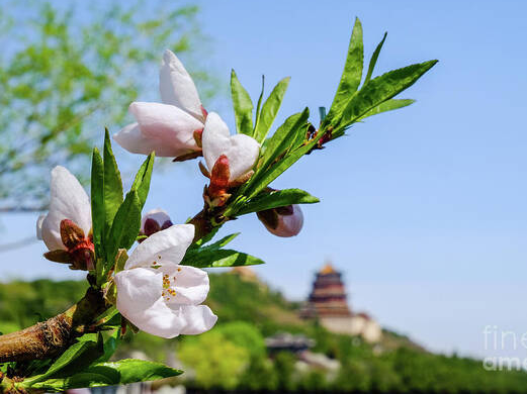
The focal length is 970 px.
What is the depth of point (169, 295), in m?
0.27
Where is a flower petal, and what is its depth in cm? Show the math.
Position in the image: (65, 207)
Edge pixels: (58, 249), (70, 173)
Size in pixels = sqrt((70 - 58)^2 + (249 - 173)^2) = 77 px
Actual size: about 2.2 cm
Distance = focal length * actual size / size in pixels = 970 * 2.2 / 77 = 27.7 cm
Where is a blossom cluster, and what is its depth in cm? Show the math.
Position in the image: (159, 237)
Edge pixels: (124, 316), (193, 82)
Size in pixels = sqrt((193 - 124)^2 + (316 - 82)^2) = 244 px
Actual size: about 7.0 cm
Distance = focal length * actual size / size in pixels = 970 * 7.0 / 244 = 27.8 cm
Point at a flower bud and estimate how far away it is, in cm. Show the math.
Position in the image: (282, 220)
Edge pixels: (257, 217), (302, 221)
Size in pixels = sqrt((302 - 257)^2 + (221 - 217)^2) = 45 px
Actual size: about 1.4 cm
Distance = focal length * actual size / size in pixels = 970 * 1.4 / 45 = 30.2 cm
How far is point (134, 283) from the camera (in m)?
0.26
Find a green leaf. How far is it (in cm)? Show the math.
Position in the image: (112, 374)
Edge pixels: (31, 386), (179, 370)
Size in pixels = sqrt((179 - 31)^2 + (386 - 370)^2) = 149 px
Actual size: about 4.2 cm
Distance = focal length * actual size / size in pixels = 970 * 4.2 / 149 = 27.3 cm
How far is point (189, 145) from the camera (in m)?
0.29
